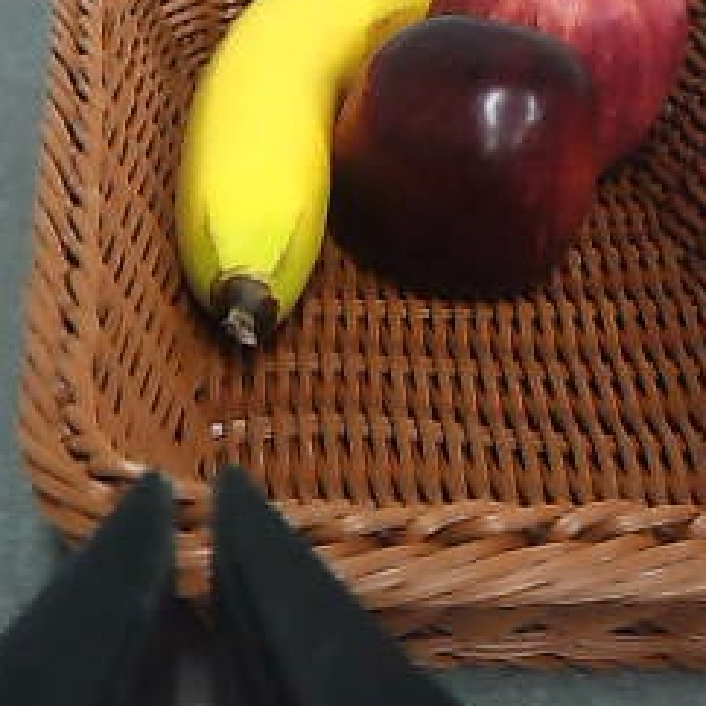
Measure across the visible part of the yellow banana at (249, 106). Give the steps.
Real span ≈ 3.9 cm
Endpoints: (199, 84), (330, 142)
Span in pixels = √((330 − 199)² + (142 − 84)²) = 143 px
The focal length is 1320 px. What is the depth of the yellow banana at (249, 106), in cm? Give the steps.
Depth = focal length × real span ÷ span in pixels = 1320 × 3.9 ÷ 143 = 36.0 cm
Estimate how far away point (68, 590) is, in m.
0.097
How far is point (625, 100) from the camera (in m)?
0.348
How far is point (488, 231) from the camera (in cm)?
31.6
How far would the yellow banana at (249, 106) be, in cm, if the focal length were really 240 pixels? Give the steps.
Depth = focal length × real span ÷ span in pixels = 240 × 3.9 ÷ 143 = 6.5 cm
